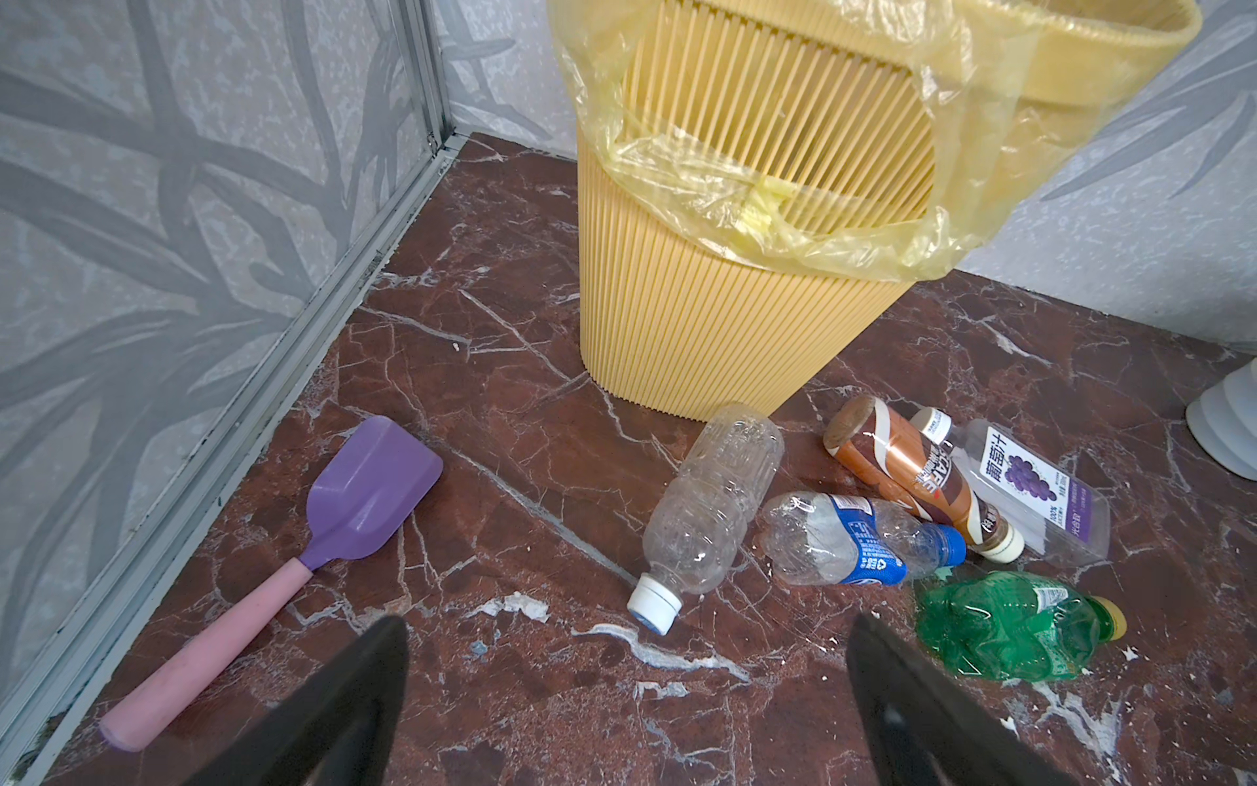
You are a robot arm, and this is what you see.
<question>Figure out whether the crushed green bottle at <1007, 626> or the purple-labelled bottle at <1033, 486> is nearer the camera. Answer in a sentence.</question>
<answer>When the purple-labelled bottle at <1033, 486> and the crushed green bottle at <1007, 626> are compared by distance to the camera, the closer is the crushed green bottle.</answer>
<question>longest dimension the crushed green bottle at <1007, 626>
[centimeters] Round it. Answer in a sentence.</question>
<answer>Judging from the image, the crushed green bottle at <1007, 626> is about 16 cm long.</answer>
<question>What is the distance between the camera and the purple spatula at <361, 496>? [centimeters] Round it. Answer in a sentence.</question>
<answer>Along the camera's viewing axis, the purple spatula at <361, 496> is 31 cm out.</answer>
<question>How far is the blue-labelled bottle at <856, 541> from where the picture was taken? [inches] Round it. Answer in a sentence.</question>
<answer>Along the camera's viewing axis, the blue-labelled bottle at <856, 541> is 12 in out.</answer>
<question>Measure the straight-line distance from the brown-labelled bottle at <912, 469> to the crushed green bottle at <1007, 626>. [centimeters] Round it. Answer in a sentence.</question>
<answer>Measured point to point, the brown-labelled bottle at <912, 469> and the crushed green bottle at <1007, 626> are 11 cm apart.</answer>
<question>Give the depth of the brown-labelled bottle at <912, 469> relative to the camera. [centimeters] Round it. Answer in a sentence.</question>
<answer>The range from the camera to the brown-labelled bottle at <912, 469> is 34 cm.</answer>
